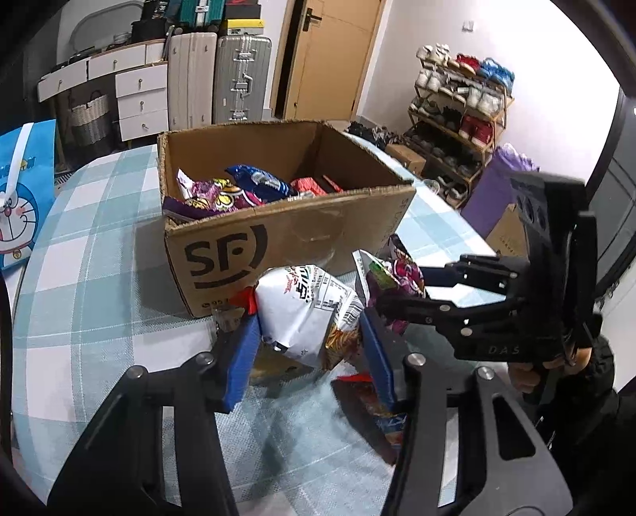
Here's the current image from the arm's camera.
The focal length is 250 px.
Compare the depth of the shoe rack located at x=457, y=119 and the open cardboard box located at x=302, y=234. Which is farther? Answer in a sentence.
Comparing the open cardboard box located at x=302, y=234 and the shoe rack located at x=457, y=119, the more distant object is the shoe rack.
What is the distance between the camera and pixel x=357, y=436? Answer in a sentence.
Pixel x=357, y=436 has a depth from the camera of 0.18 meters.
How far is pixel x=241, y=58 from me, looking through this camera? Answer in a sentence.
From where the picture was taken, pixel x=241, y=58 is about 1.54 meters away.
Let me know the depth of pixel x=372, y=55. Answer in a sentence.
The distance between the camera and pixel x=372, y=55 comes out to 2.37 meters.
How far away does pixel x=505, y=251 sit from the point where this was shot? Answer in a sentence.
The scene depth at pixel x=505, y=251 is 1.34 meters.
